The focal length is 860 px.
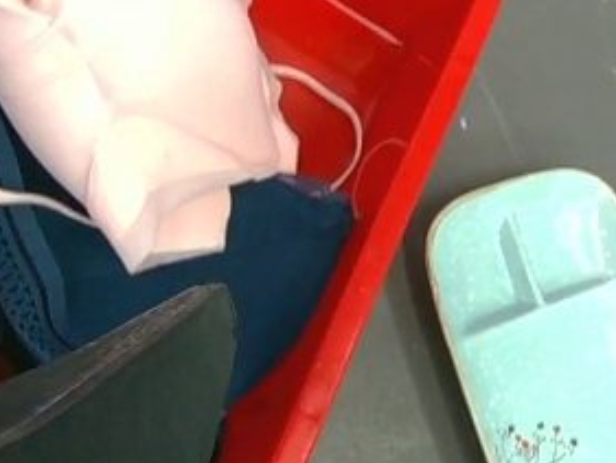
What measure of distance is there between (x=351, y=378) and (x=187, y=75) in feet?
0.571

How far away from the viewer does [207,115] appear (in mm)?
340

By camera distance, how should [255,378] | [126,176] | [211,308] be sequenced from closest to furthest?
[211,308]
[126,176]
[255,378]

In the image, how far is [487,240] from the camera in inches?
17.67

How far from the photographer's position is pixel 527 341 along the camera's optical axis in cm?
44.7

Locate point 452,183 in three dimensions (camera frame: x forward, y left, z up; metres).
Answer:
(0.466, -0.080, 0.027)

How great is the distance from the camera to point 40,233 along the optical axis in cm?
32.1

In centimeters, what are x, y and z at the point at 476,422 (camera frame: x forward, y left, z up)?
(40.6, -8.1, -9.1)

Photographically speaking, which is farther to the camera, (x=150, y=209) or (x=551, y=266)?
(x=551, y=266)

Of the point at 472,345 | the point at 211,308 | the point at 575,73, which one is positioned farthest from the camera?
the point at 575,73

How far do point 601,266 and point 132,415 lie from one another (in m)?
0.398

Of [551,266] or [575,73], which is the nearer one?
[551,266]

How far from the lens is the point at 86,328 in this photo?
323 millimetres

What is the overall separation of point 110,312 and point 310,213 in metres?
0.092

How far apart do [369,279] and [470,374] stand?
0.340ft

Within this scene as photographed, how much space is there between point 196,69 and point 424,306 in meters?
0.182

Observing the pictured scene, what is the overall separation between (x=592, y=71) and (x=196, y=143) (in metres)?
0.293

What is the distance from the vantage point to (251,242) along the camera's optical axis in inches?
14.86

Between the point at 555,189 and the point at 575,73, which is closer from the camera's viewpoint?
the point at 555,189

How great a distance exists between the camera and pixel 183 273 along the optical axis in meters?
0.353

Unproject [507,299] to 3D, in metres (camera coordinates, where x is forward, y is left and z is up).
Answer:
(0.449, -0.106, -0.036)

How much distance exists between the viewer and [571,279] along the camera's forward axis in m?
0.465

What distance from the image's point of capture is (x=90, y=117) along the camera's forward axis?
297mm
